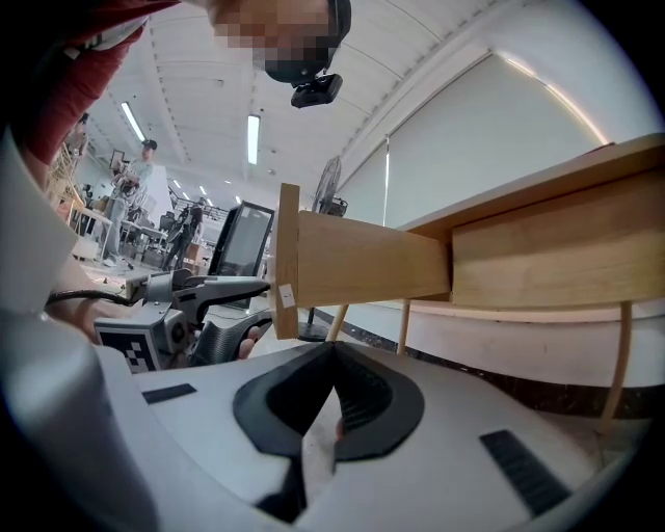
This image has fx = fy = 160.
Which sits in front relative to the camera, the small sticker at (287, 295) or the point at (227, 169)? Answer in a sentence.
It looks like the small sticker at (287, 295) is nearer.
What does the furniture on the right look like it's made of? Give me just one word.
Wood
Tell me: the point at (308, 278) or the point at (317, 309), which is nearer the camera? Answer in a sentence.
The closer one is the point at (308, 278).
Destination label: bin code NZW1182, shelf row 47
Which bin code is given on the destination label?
The bin code on the label is NZW1182.
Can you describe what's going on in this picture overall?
A hand-held gripper is seen up close beside a piece of furniture with a drawer pulled out, while a person in a red top and dark headgear leans over from above. Behind them is a bright, busy workspace with other people, equipment, a screen and a fan. Strip lights hang from a white ceiling.
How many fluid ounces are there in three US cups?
24 fluid ounces
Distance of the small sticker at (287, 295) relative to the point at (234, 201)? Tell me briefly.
Roughly 18.4 ft in a straight line.
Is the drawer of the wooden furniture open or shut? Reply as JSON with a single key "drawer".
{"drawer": "open"}
